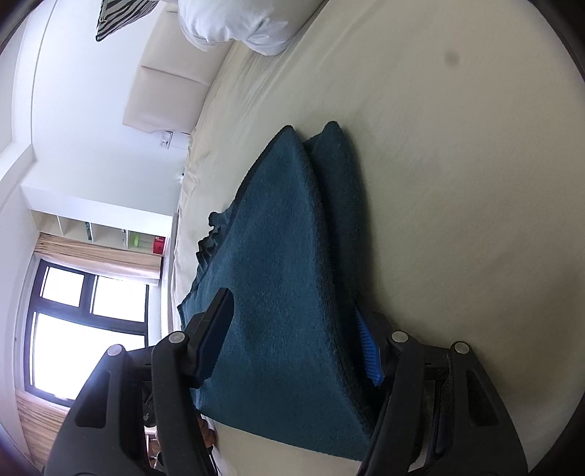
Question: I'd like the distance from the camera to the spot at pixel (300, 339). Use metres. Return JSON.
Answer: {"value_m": 0.134}

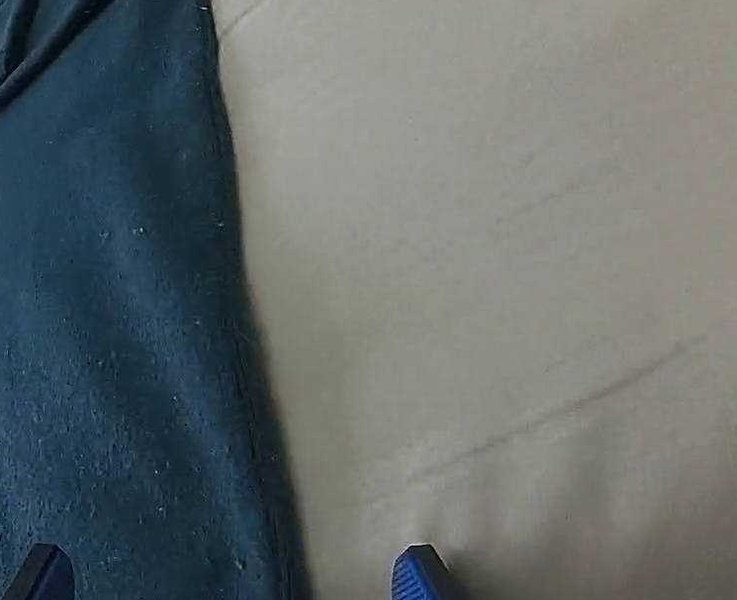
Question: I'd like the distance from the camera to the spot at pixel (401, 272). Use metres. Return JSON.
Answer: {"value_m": 0.161}

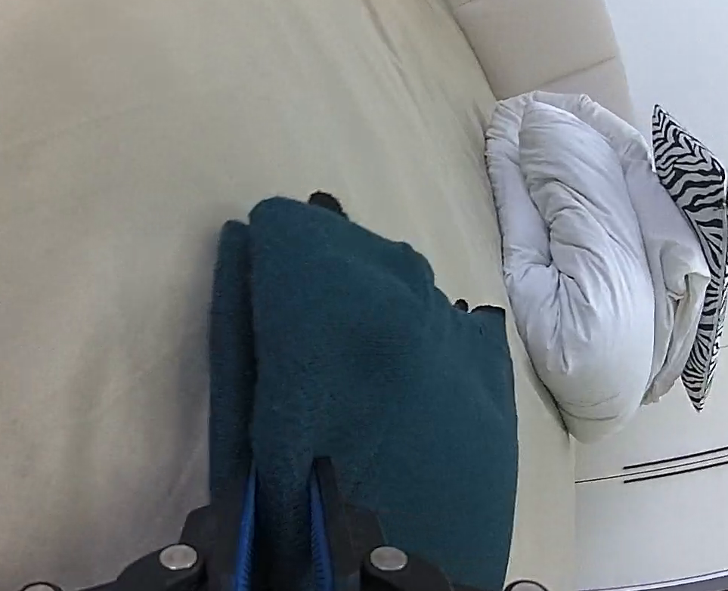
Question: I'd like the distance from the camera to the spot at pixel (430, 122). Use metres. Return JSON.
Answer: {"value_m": 0.507}

